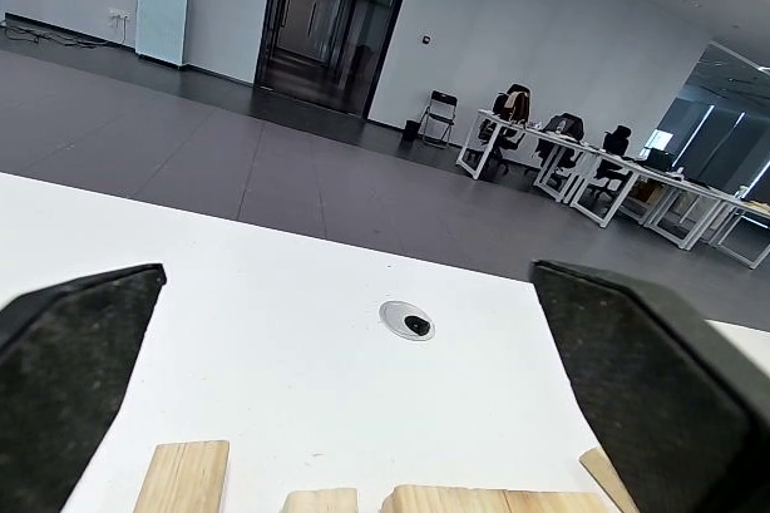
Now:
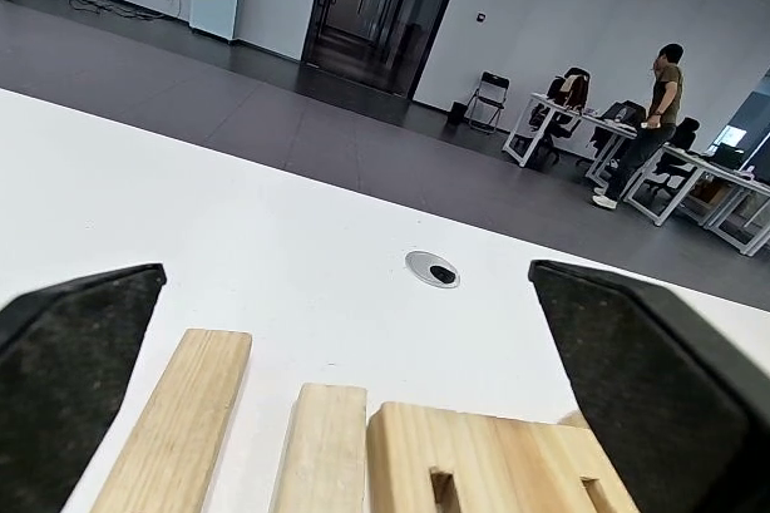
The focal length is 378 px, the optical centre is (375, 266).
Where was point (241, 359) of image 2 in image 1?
[220, 475]
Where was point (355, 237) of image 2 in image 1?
[326, 294]
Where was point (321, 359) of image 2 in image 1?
[304, 450]
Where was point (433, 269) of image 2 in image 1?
[407, 320]
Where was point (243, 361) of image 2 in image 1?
[222, 477]
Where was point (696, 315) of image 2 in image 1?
on the gripper
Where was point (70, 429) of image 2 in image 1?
on the gripper
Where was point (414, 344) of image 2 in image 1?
[397, 413]
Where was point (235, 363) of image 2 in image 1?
[213, 482]
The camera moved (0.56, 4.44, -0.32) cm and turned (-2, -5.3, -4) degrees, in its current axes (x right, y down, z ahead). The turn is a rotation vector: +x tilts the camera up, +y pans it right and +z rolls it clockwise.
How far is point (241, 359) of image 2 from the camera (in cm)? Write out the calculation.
In image 1: (220, 475)
Lens distortion: small
Corrected for the turn = (220, 475) rotated by (2, 5.3, 4) degrees = (249, 442)
Shift in y = 442 - 359 = 83 px
Pixels from centre = 442 - 266 = 176 px
Depth = (focal length * move down - pixels from centre * move ahead) / shift = (378 * 4.44 - 176 * (-0.32)) / 83 = (1678.32 - (-56.32)) / 83 = 1734.64 / 83 = 20.9 cm
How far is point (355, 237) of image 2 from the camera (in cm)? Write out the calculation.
In image 1: (326, 294)
Lens distortion: small
Corrected for the turn = (326, 294) rotated by (2, 5.3, 4) degrees = (360, 278)
Shift in y = 278 - 237 = 41 px
Pixels from centre = 278 - 266 = 12 px
Depth = (focal length * move down - pixels from centre * move ahead) / shift = (378 * 4.44 - 12 * (-0.32)) / 41 = (1678.32 - (-3.84)) / 41 = 1682.16 / 41 = 41.0 cm
